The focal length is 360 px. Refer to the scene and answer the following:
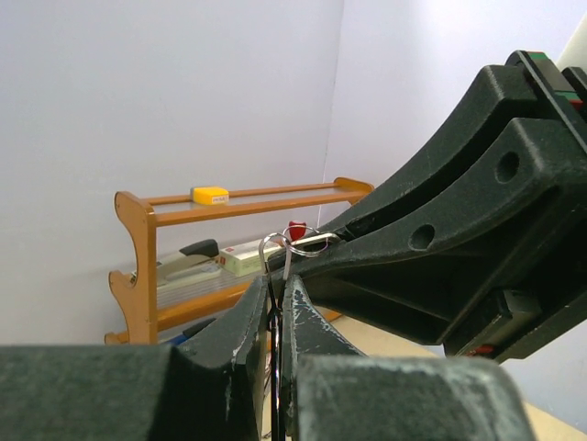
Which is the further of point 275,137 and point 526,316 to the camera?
point 275,137

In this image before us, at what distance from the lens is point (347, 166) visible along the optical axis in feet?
2.873

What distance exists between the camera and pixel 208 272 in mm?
606

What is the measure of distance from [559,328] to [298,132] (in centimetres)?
76.9

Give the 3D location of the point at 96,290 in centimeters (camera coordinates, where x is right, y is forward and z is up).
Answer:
(-34.2, 60.1, -11.4)

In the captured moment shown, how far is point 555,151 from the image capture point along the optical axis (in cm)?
8.2

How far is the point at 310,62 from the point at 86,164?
0.517 meters

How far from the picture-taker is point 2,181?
479 mm

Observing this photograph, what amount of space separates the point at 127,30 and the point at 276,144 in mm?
354

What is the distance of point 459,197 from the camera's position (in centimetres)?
10.3

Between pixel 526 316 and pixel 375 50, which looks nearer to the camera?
pixel 526 316

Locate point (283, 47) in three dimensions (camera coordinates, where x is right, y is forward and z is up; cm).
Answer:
(-3.0, 74.3, 36.8)

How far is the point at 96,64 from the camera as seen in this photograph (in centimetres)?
51.9

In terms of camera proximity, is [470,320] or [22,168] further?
[22,168]

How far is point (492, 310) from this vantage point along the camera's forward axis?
115 millimetres

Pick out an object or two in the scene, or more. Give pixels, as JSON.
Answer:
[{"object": "keyring", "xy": [310, 241]}, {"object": "thin silver clip", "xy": [271, 246]}]

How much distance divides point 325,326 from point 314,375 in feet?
0.199

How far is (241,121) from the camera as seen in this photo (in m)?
0.719
